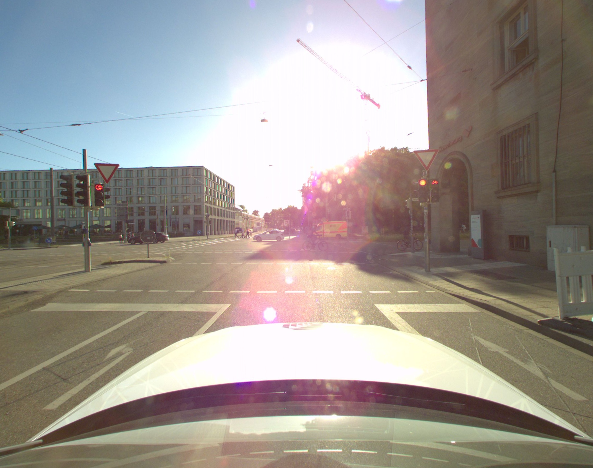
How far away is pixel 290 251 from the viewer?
17.6m

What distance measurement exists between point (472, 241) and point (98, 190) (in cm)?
1466

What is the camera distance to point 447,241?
1344cm

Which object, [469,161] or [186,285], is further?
[469,161]

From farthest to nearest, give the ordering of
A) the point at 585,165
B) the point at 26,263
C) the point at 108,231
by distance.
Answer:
the point at 108,231 → the point at 26,263 → the point at 585,165

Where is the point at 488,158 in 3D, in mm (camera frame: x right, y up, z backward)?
(7603, 2962, -9755)

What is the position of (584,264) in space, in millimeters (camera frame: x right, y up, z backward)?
(4270, -445, -3667)

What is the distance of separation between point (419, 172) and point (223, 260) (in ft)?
129

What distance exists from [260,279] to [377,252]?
10.3 metres

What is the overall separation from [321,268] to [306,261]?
2220 mm

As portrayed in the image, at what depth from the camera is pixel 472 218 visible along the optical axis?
10.3 m

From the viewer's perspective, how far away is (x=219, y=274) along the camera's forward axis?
890cm

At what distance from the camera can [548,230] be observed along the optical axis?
7136 millimetres

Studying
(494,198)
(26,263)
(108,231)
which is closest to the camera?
(494,198)

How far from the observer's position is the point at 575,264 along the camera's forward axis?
3.65m

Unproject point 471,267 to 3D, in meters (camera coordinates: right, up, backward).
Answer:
(5.91, -1.13, -8.39)

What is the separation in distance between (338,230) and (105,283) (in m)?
32.1

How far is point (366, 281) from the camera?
24.8 feet

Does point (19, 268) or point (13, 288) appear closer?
point (13, 288)

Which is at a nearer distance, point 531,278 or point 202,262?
point 531,278

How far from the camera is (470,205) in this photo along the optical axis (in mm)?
10837

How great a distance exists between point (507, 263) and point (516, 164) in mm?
3458

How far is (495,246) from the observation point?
9.59 m
